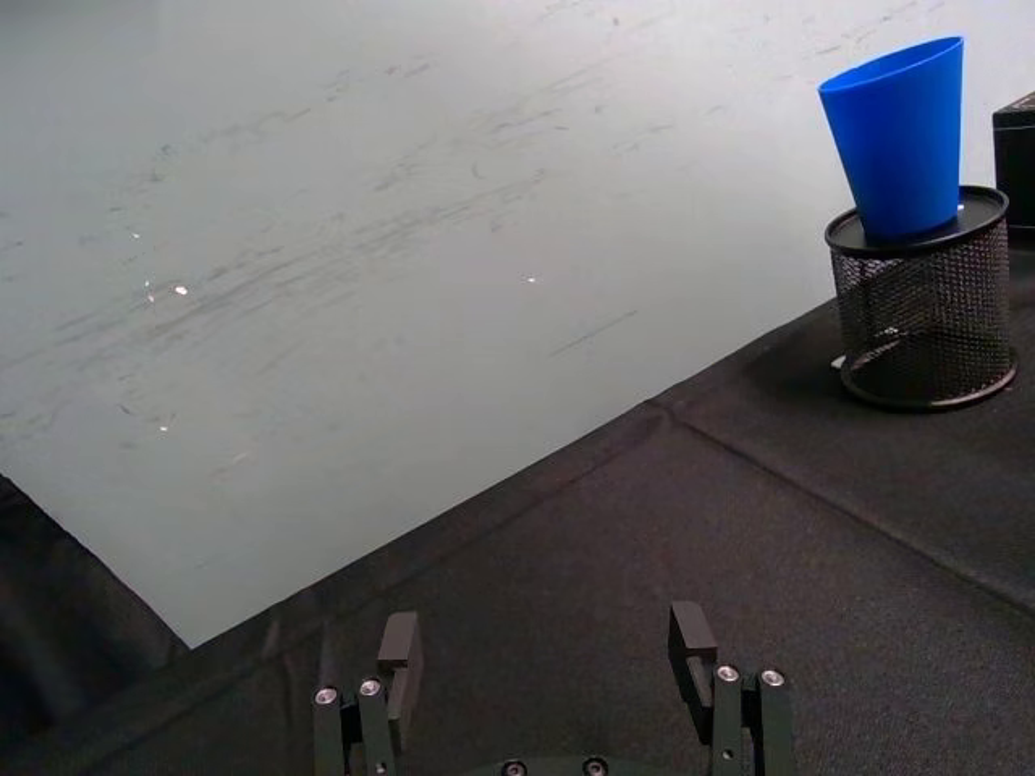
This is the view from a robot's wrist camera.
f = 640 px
Distance, the holder seen at (922, 306) to the blue cup seen at (898, 136)?
(A) 3 cm (B) 9 cm (C) 2 cm (D) 5 cm
B

Along the viewing direction, how far away is the holder?
(A) 64 cm (B) 23 cm (C) 33 cm (D) 46 cm
C

Please tell me how long the blue cup is.
(A) 17 cm (B) 10 cm
B

